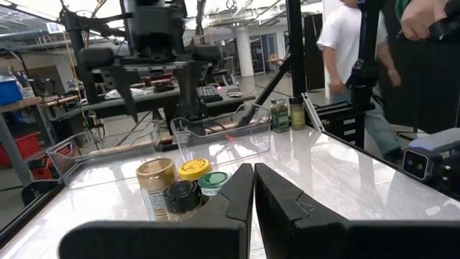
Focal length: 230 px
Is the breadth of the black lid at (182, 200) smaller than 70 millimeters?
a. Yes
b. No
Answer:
a
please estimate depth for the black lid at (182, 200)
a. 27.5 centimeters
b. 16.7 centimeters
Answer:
a
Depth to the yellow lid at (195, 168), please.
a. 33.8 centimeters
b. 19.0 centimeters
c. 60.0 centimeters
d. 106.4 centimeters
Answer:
a
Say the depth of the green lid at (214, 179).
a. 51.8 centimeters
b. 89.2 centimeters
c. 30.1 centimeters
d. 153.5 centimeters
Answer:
c
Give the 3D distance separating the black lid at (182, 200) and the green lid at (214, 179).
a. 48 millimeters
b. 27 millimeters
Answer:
a
